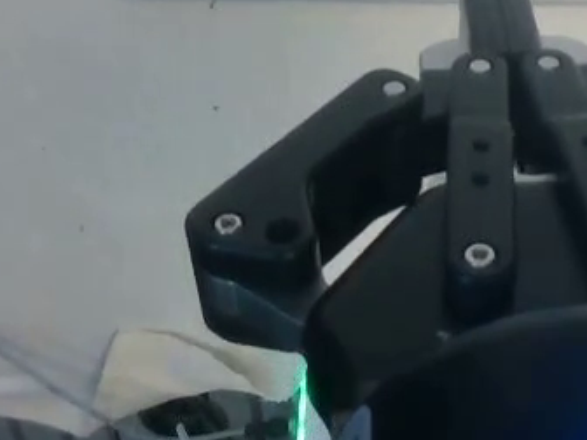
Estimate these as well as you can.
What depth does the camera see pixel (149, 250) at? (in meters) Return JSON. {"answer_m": 0.738}
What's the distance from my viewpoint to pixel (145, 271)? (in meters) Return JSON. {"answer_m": 0.754}
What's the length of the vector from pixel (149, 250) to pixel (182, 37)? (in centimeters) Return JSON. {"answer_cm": 19.1}
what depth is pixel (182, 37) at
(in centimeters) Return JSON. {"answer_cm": 59.6}
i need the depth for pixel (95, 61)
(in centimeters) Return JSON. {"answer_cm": 61.7}
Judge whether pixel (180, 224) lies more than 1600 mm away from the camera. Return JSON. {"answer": false}
